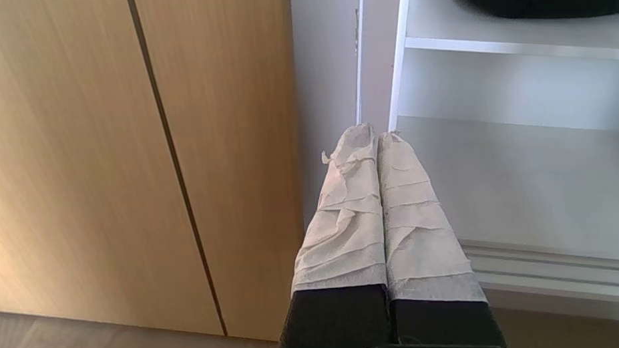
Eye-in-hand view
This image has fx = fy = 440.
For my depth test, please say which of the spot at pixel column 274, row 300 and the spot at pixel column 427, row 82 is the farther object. the spot at pixel column 427, row 82
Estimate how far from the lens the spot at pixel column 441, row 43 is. about 27.2in
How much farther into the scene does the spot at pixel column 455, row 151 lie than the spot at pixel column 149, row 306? about 14.7in
